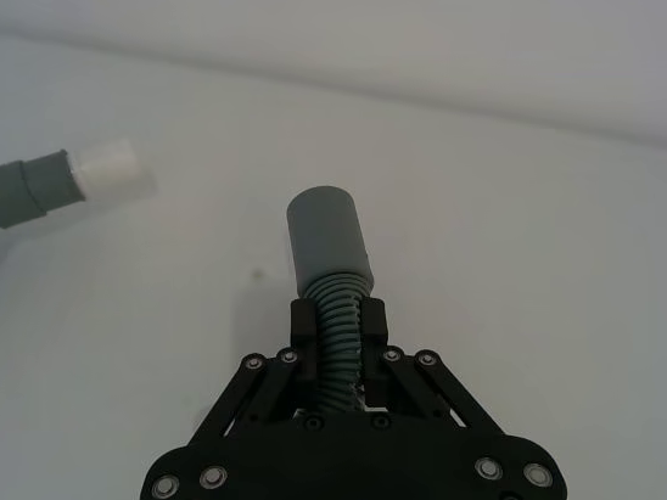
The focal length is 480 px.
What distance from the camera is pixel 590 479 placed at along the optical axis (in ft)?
0.687

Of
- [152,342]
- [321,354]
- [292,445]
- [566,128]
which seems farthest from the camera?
[566,128]

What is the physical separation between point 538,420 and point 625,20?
0.991ft

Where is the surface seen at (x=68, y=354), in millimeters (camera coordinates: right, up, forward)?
(-125, -50, 220)

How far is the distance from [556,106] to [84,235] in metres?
0.349

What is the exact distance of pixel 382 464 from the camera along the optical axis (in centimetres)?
10.5

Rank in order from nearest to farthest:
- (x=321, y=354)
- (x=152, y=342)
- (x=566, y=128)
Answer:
(x=321, y=354) → (x=152, y=342) → (x=566, y=128)

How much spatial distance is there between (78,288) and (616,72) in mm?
410

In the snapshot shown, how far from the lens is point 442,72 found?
0.415m

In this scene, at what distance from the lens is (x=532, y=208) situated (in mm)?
307

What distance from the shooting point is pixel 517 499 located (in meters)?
0.100

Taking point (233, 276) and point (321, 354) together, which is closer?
point (321, 354)

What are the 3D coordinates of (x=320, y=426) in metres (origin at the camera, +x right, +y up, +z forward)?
(-0.003, -0.043, 0.115)

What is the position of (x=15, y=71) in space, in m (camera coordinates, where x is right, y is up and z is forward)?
(-0.258, 0.145, 0.376)

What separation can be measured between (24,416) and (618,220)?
0.341 metres

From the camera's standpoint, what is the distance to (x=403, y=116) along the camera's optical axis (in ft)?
1.197

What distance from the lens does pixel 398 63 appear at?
0.417m

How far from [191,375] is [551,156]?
280 mm

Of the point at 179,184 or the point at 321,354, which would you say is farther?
the point at 179,184

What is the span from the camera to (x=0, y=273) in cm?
25.0

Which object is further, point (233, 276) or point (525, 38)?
point (525, 38)

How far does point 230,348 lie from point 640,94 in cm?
36.4

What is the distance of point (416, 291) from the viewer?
0.265 m
